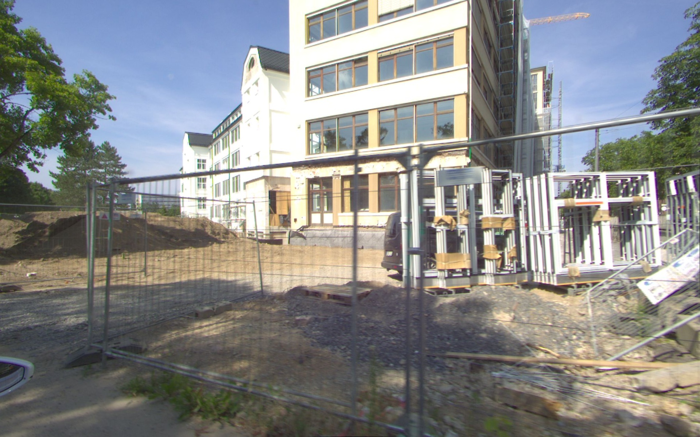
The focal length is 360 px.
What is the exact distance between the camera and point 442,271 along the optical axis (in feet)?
22.8

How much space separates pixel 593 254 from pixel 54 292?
12307mm

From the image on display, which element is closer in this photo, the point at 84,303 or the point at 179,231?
the point at 84,303

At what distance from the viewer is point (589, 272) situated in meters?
7.55

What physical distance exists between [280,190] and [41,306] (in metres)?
33.0

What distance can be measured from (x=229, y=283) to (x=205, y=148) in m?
75.3

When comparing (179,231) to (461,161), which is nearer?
(461,161)

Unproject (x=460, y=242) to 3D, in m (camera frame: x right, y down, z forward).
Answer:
(2.23, 0.34, 7.26)

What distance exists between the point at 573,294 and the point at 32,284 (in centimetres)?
1283

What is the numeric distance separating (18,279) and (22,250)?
10.1m

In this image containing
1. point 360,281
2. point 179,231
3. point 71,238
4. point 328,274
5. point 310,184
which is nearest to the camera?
point 360,281

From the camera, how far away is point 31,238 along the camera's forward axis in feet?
63.0

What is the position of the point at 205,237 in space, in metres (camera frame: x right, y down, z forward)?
(-10.18, 0.82, 25.09)

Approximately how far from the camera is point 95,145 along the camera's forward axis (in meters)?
72.1

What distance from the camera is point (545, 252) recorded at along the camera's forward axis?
7.74 m

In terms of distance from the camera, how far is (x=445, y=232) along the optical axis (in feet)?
22.8

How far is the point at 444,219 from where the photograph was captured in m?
6.94

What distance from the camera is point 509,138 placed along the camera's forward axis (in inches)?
83.5

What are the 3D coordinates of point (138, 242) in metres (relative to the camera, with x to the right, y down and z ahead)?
(-11.21, 0.89, 18.95)

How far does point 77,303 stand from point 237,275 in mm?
4137

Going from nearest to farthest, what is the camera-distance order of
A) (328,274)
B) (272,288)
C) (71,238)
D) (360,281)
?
(272,288), (360,281), (328,274), (71,238)

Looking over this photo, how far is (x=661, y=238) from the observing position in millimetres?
7852

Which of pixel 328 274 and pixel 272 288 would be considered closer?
pixel 272 288
